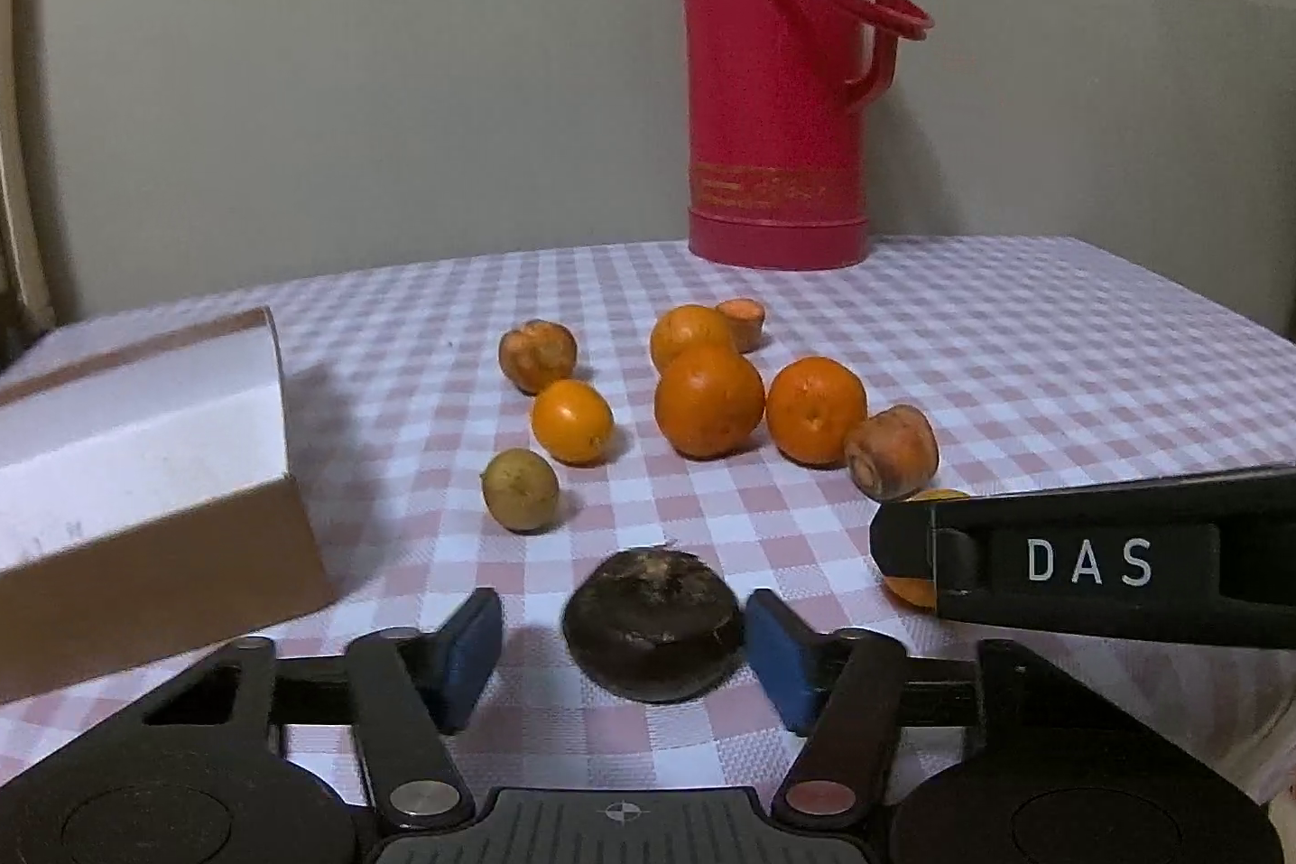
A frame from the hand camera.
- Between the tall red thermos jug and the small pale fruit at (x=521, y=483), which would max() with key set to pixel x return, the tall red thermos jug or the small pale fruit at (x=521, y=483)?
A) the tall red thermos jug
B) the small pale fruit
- A
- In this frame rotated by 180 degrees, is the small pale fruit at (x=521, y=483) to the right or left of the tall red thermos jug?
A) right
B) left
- A
